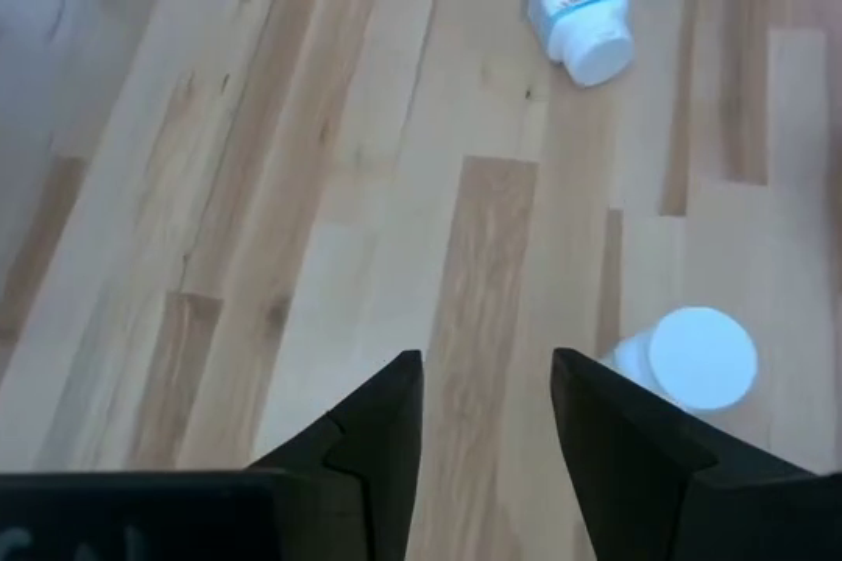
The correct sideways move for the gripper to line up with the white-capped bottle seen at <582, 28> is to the right.
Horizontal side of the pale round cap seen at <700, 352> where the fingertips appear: left
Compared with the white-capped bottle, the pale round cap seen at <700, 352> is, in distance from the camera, closer.
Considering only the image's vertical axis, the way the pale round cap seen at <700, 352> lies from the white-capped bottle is down.
